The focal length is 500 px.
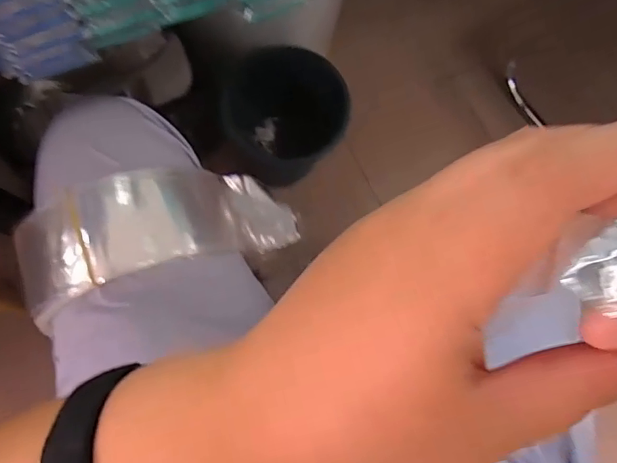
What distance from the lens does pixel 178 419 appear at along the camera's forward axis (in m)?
0.167

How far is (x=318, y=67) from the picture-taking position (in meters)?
0.909

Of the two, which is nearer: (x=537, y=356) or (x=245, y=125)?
(x=537, y=356)

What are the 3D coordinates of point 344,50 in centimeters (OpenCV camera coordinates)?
(7.7, -39.0, 103.7)

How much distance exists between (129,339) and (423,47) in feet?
2.984

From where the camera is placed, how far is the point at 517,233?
120 mm

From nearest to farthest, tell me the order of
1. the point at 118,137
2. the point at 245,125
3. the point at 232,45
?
the point at 118,137, the point at 232,45, the point at 245,125

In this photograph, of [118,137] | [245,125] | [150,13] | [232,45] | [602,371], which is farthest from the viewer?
[245,125]

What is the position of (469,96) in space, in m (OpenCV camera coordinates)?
(0.338, -0.288, 1.054)

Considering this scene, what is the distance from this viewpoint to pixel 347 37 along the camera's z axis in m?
1.041

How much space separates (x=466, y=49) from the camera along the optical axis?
3.412 ft

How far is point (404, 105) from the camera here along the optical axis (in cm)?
105.6

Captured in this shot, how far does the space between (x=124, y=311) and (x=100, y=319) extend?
0.071 feet

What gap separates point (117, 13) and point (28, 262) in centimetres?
23.4

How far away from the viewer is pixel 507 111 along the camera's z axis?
106.4 centimetres

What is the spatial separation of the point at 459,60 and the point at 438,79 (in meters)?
0.058

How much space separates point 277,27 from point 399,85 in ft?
1.026

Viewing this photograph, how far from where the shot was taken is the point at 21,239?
423 millimetres

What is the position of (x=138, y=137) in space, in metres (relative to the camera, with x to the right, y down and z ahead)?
(-0.170, -0.095, 0.476)

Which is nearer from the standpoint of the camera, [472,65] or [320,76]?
[320,76]

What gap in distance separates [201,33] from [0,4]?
25.38 inches

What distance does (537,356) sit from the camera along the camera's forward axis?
13.8 centimetres

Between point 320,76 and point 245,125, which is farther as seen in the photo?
point 245,125
